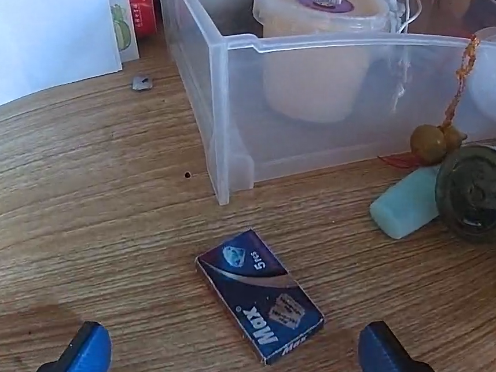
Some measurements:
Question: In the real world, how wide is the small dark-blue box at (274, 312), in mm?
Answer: 26 millimeters

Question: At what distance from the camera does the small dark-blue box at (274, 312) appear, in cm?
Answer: 12.2 centimeters

